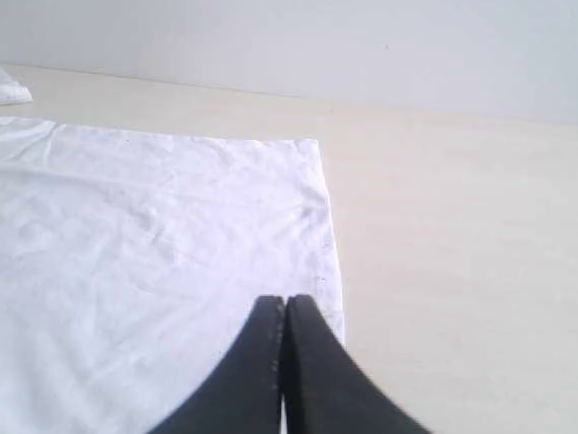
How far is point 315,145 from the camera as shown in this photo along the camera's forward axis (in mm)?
552

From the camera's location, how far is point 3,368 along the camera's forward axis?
0.982 ft

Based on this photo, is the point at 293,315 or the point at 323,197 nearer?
the point at 293,315

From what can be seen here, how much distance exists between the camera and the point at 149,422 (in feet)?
0.931

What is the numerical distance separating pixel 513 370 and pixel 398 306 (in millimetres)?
84

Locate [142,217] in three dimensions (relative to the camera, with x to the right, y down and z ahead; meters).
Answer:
(-0.124, 0.000, 0.422)

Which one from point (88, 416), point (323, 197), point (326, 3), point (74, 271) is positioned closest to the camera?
point (88, 416)

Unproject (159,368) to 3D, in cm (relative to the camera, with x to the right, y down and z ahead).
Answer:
(-7.9, 9.2, 31.1)

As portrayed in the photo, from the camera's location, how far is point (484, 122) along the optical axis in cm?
65.7

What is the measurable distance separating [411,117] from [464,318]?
1.112 ft

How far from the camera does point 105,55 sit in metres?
0.629

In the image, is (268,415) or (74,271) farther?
(74,271)

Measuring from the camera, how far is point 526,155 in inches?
23.36

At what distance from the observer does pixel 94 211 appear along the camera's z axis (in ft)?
1.390

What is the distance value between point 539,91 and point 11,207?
2.008 feet

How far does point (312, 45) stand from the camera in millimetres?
612

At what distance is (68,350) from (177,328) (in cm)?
6.7

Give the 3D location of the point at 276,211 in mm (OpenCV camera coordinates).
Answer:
(-11, -5, 448)

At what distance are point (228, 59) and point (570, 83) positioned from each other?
0.432m

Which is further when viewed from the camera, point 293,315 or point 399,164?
point 399,164

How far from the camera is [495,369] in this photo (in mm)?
339

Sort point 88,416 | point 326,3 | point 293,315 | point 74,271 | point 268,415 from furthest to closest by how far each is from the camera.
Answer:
point 326,3 → point 74,271 → point 88,416 → point 293,315 → point 268,415

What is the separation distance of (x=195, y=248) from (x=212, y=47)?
0.324 m
